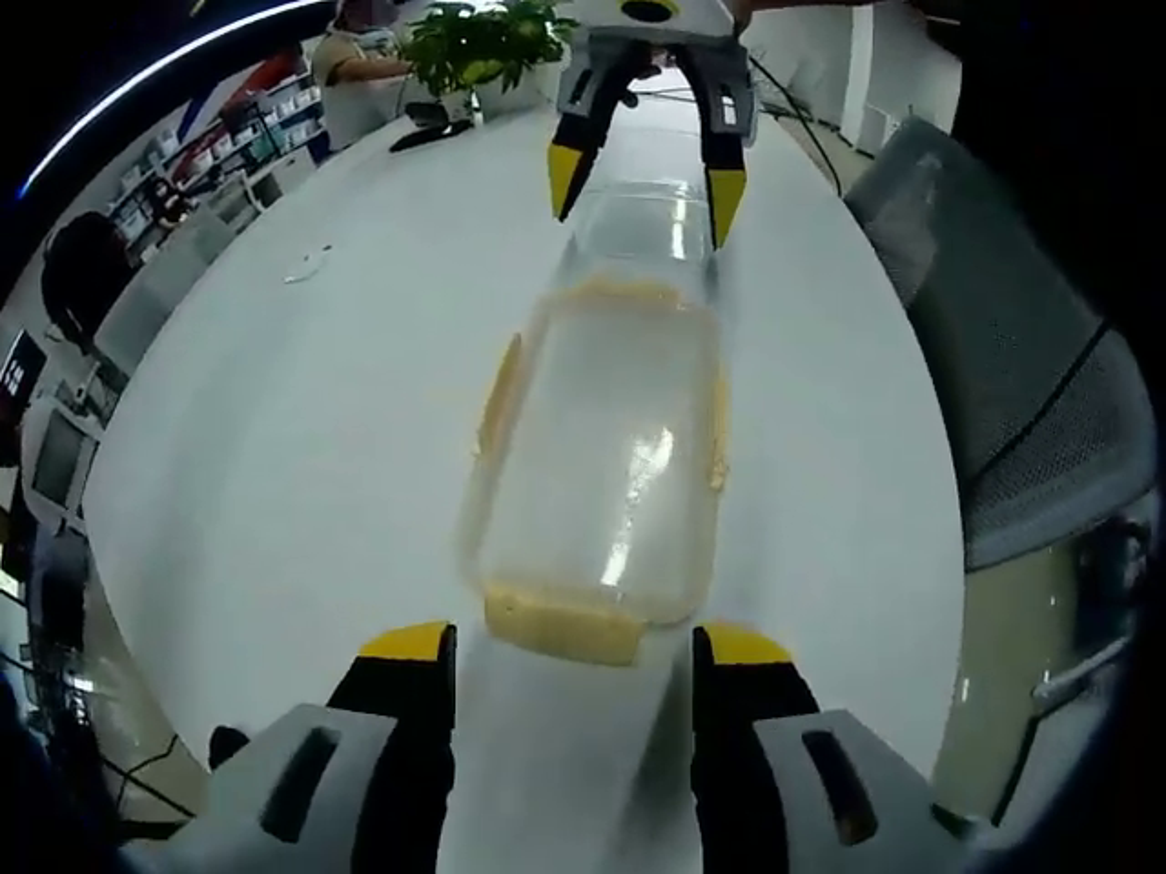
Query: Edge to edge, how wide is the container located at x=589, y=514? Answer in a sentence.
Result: I'd put it at 4.6 inches.
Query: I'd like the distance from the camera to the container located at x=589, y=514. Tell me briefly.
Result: Around 6.5 inches.
